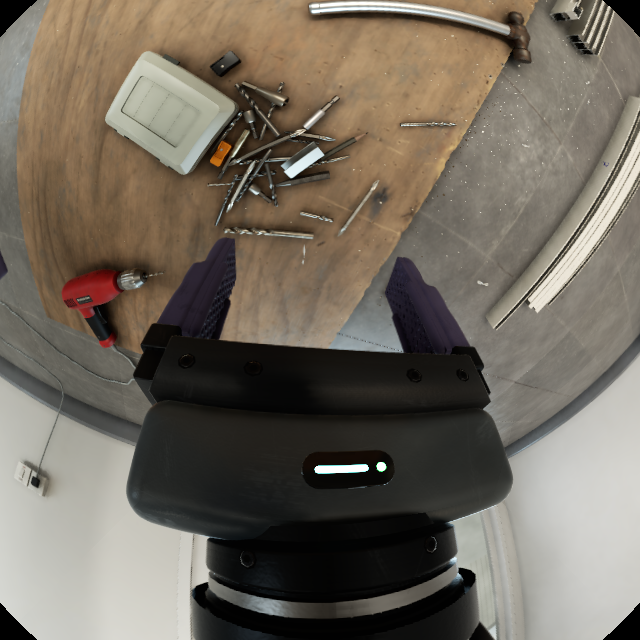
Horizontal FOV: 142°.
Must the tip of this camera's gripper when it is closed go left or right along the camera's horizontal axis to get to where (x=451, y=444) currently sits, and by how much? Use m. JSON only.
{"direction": "right", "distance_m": 0.034}

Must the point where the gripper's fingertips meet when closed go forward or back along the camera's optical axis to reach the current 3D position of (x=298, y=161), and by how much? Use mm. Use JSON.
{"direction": "forward", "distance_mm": 121}

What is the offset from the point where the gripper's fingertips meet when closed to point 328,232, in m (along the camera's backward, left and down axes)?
(-0.209, -0.015, -0.095)

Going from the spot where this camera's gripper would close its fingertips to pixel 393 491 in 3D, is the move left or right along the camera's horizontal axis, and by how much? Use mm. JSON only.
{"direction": "right", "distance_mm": 17}

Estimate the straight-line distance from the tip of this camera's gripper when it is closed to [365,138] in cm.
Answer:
23.9

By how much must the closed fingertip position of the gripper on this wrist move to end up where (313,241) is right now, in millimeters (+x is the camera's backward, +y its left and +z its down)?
(-218, 7, -84)

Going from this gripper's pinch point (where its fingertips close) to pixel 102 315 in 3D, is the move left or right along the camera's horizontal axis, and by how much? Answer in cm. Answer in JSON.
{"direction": "left", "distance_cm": 45.1}

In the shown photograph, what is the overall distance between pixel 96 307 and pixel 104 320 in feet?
0.125

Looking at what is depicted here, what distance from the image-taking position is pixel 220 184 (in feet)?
0.973

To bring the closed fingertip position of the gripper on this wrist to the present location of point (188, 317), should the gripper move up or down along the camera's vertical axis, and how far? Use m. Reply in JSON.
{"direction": "down", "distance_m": 0.031}

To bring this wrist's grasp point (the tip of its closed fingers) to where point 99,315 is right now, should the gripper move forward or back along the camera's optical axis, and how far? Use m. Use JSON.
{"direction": "forward", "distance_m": 0.245}

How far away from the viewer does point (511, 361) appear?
0.637 metres

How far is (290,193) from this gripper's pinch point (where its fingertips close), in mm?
220

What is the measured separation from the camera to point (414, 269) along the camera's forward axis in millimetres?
136

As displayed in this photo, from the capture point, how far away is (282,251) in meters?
0.377

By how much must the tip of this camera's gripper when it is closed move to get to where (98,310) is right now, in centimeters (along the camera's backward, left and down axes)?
(-23.7, 44.8, 1.3)

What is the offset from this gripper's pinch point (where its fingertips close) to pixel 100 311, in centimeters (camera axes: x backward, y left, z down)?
(-24.4, 44.9, 1.5)

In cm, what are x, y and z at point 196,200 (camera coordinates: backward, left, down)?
(-31.0, 17.6, -17.0)

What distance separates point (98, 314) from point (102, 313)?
10mm
